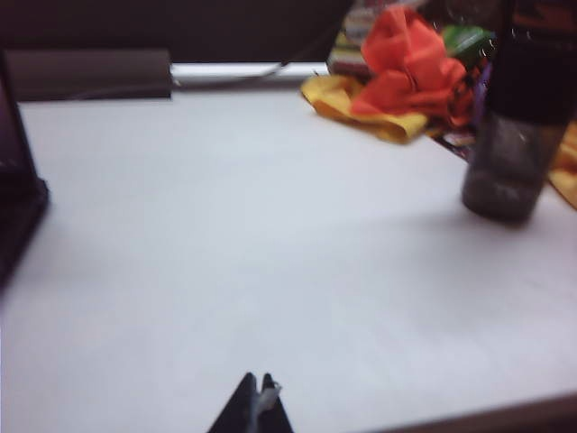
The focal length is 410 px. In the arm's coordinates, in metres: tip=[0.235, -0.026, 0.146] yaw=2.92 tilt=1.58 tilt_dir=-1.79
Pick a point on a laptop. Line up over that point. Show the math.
Laptop: pixel (22, 191)
Going straight down, the gripper lands: below the picture
Gap right in the picture ≈ -0.236 m
Gap up in the picture ≈ 0.251 m
Picture right, in the arm's axes = (cos(yaw), sin(yaw)) = (cos(2.92), sin(2.92)) = (-0.976, 0.220)
Picture up, in the arm's axes = (-sin(yaw), cos(yaw)) = (-0.220, -0.976)
Move = gap right × picture right + gap up × picture up = -0.236 × (-0.976, 0.220) + 0.251 × (-0.220, -0.976) = (0.175, -0.297) m
New position = tip + move = (0.235, -0.026) + (0.175, -0.297) = (0.410, -0.323) m
Length of the move = √(0.175² + (-0.297)²) = 0.345 m
Already lined up (within 0.02 m)? 0.345 ≥ 0.02, so no
